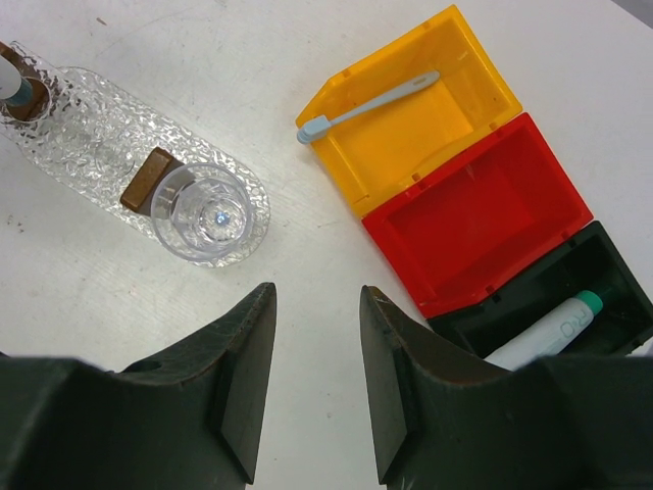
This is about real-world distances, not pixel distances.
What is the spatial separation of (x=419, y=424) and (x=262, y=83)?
0.433 m

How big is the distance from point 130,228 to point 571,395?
0.451 m

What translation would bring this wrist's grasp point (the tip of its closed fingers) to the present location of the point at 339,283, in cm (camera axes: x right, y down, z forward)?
(1.9, 2.4, 28.5)

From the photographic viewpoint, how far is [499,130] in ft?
1.210

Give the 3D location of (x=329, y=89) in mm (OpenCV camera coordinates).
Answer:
(4, -139, 363)

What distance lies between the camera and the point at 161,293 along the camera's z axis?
0.422 meters

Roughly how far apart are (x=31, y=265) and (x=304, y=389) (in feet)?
1.031

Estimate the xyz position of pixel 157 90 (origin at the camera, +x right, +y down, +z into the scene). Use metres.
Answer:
(-0.179, -0.164, 0.429)

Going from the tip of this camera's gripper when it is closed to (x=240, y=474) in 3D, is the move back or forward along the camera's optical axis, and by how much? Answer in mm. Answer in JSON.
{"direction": "back", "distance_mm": 61}

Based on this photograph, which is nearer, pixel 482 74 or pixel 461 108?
pixel 482 74

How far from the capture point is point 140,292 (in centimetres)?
42.1

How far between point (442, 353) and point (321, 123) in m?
0.320

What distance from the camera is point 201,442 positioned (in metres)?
0.061

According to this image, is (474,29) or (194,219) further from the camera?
(474,29)

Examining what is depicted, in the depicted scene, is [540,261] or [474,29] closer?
[540,261]

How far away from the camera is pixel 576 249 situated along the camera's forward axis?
0.407 meters

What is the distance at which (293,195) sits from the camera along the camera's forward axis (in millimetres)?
434

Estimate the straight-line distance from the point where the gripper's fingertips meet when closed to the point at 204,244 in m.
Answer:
0.272

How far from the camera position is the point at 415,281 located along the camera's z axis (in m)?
0.398

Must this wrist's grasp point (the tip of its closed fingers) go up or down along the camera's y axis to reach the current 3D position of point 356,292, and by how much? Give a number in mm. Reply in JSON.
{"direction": "down", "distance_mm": 34}

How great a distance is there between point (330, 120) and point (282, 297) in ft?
0.624

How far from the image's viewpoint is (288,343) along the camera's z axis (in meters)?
0.429

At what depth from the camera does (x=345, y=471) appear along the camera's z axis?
428mm

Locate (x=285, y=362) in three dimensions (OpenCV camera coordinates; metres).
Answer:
(-0.042, 0.127, 0.428)

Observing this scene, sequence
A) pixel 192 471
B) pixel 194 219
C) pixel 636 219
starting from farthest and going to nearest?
1. pixel 636 219
2. pixel 194 219
3. pixel 192 471

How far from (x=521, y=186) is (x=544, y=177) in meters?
0.039

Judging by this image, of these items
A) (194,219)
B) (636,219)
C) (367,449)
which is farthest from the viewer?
(636,219)
